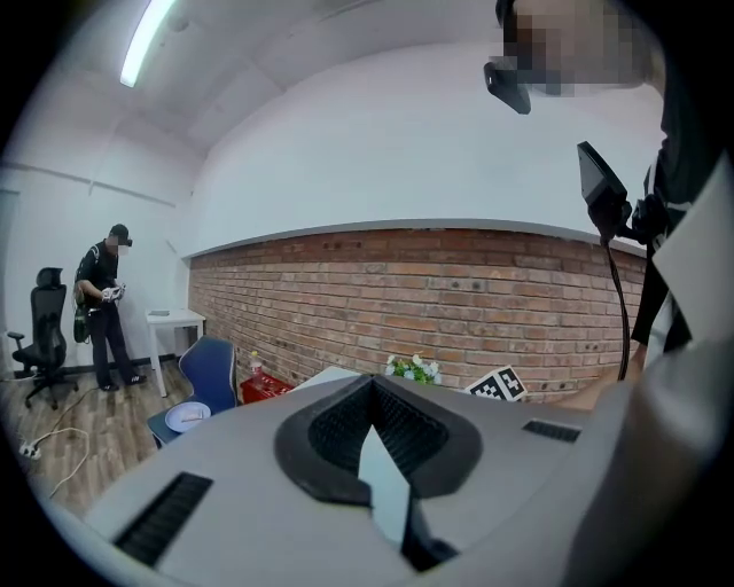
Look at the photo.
In this image, the depth of the spot at (283, 390) is roughly 86.1cm.
The distance from the camera to the spot at (249, 279) is 110.3cm.
The estimated depth of the spot at (515, 187) from the camera is 45.8cm.
The spot at (237, 297) sits 115.5cm from the camera.
The distance from the camera to the spot at (317, 260) is 89.2cm.
The camera sees the spot at (319, 134) at a depth of 76.2cm.
From the spot at (249, 279) to the spot at (237, 297) it is 20.9cm.
A straight line from the spot at (317, 260) to the spot at (283, 390) would be 76.5cm long.
